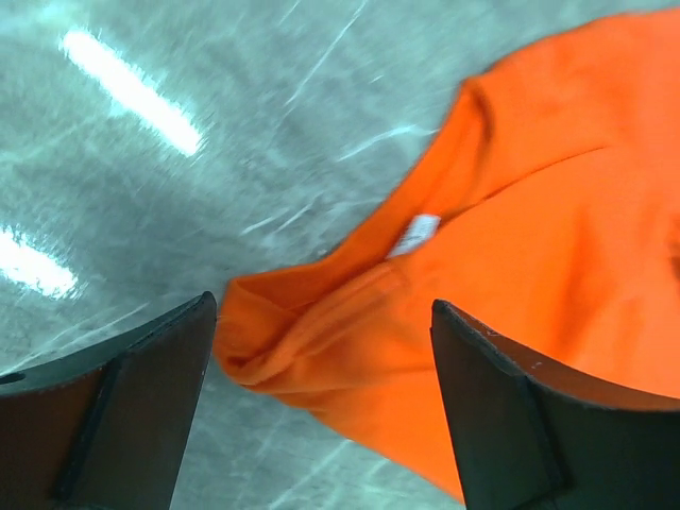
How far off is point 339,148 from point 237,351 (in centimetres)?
10.4

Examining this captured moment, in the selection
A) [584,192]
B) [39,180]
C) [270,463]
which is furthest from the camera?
[584,192]

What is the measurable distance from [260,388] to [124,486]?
10.3cm

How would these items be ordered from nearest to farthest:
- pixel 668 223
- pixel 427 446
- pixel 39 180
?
pixel 39 180
pixel 427 446
pixel 668 223

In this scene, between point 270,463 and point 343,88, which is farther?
point 270,463

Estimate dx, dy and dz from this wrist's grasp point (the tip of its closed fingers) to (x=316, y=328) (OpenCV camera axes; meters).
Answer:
(-0.004, 0.015, 0.043)

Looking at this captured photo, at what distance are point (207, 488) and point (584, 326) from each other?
0.812 feet

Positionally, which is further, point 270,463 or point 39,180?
point 270,463

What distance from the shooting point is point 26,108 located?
0.466ft

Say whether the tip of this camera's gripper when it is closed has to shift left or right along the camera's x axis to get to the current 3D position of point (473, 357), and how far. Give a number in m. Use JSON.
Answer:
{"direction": "right", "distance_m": 0.039}

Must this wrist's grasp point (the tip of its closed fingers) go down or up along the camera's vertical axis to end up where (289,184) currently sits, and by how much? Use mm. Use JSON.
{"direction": "up", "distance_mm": 51}

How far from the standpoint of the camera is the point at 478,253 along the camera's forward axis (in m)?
0.234

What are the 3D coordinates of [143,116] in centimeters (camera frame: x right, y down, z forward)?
(-7.4, -5.4, 15.8)

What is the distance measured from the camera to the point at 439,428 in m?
0.247

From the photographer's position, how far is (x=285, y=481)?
0.714ft

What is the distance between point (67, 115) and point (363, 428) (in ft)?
0.645

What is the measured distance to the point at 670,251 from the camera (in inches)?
13.18

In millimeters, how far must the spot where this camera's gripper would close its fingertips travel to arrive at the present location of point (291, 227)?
55

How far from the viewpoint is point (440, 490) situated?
10.67 inches

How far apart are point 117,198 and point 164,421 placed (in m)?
0.093

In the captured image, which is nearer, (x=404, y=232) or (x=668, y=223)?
(x=404, y=232)

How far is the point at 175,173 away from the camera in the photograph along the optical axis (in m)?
0.166

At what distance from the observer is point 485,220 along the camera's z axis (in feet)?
0.760

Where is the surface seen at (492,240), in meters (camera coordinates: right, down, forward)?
(0.088, -0.010, 0.238)

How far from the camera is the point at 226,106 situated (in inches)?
6.69

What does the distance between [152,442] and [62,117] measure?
0.118 meters

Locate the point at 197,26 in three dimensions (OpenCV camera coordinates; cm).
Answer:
(-5.5, -9.0, 15.9)
